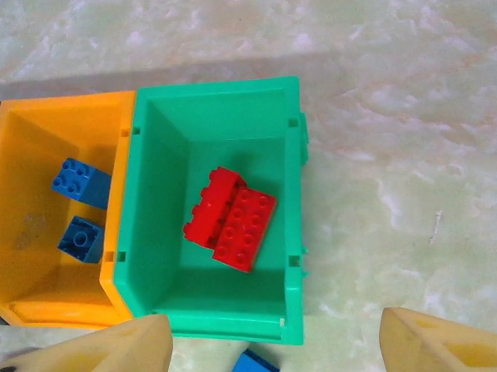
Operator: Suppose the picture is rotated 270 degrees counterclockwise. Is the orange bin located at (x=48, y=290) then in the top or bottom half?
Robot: top
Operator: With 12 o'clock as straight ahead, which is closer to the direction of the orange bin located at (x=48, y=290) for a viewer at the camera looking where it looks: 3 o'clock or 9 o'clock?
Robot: 9 o'clock
